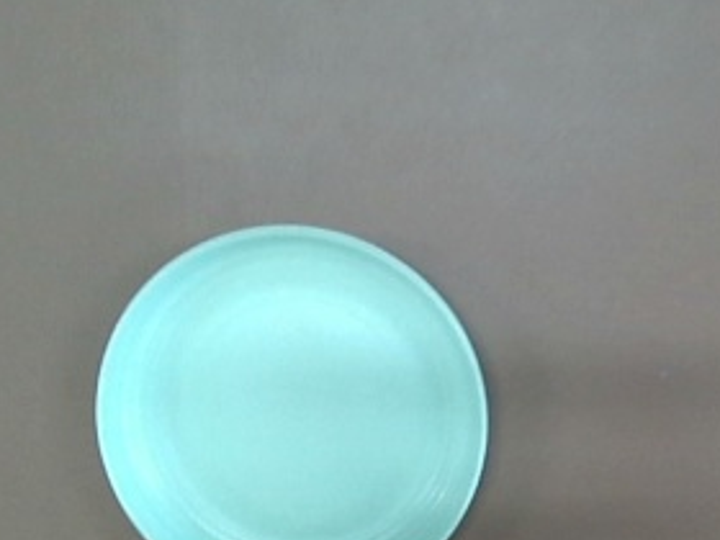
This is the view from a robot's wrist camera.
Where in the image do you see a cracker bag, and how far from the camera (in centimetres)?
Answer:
I can't spot any cracker bag.
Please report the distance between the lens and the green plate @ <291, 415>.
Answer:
approximately 52.7cm
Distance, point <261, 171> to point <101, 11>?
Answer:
approximately 10.8cm
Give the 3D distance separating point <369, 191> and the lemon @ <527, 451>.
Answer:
The camera can't see the lemon from here.
